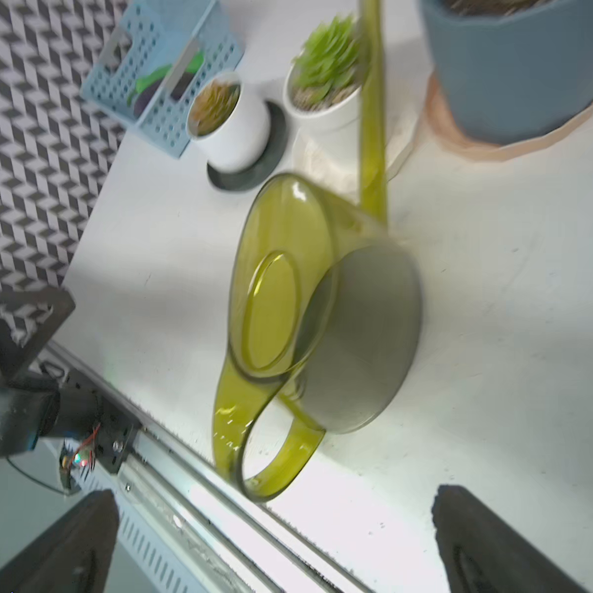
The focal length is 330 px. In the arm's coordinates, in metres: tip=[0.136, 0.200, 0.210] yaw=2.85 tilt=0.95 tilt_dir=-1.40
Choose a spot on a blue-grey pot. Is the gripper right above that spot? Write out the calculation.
Blue-grey pot: pixel (524, 66)
Spot straight below the gripper: (388, 464)
Error right in the image ~ 0.118 m
Error up in the image ~ 0.208 m
Image right, in the arm's axes = (cos(yaw), sin(yaw)) = (cos(2.85), sin(2.85)) = (-0.958, 0.287)
Image up, in the arm's axes = (-sin(yaw), cos(yaw)) = (-0.287, -0.958)
Move = error right * image right + error up * image up = 0.118 * (-0.958, 0.287) + 0.208 * (-0.287, -0.958) = (-0.173, -0.165) m
Goal = tip + move = (0.136, 0.200) + (-0.173, -0.165) = (-0.037, 0.035) m
Length of the move = sqrt((-0.173)**2 + (-0.165)**2) = 0.239 m
Lined up (within 0.02 m)? 0.239 >= 0.02, so no
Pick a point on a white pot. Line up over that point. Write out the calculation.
White pot: pixel (231, 147)
Spot straight below the gripper: (388, 464)
Error right in the image ~ -0.126 m
Error up in the image ~ 0.316 m
Image right, in the arm's axes = (cos(yaw), sin(yaw)) = (cos(2.85), sin(2.85)) = (-0.958, 0.287)
Image up, in the arm's axes = (-sin(yaw), cos(yaw)) = (-0.287, -0.958)
Move = error right * image right + error up * image up = -0.126 * (-0.958, 0.287) + 0.316 * (-0.287, -0.958) = (0.030, -0.339) m
Goal = tip + move = (0.136, 0.200) + (0.030, -0.339) = (0.166, -0.139) m
Length of the move = sqrt(0.030**2 + (-0.339)**2) = 0.340 m
Lined up already (within 0.02 m)? 0.340 >= 0.02, so no
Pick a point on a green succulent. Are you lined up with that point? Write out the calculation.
Green succulent: pixel (326, 63)
Spot straight below the gripper: (388, 464)
Error right in the image ~ 0.009 m, ignoring height (the point only appears left of the landing spot because of the viewpoint)
Error up in the image ~ 0.274 m
Image right, in the arm's axes = (cos(yaw), sin(yaw)) = (cos(2.85), sin(2.85)) = (-0.958, 0.287)
Image up, in the arm's axes = (-sin(yaw), cos(yaw)) = (-0.287, -0.958)
Move = error right * image right + error up * image up = 0.009 * (-0.958, 0.287) + 0.274 * (-0.287, -0.958) = (-0.087, -0.260) m
Goal = tip + move = (0.136, 0.200) + (-0.087, -0.260) = (0.049, -0.060) m
Length of the move = sqrt((-0.087)**2 + (-0.260)**2) = 0.274 m
Lined up (within 0.02 m)? 0.274 >= 0.02, so no
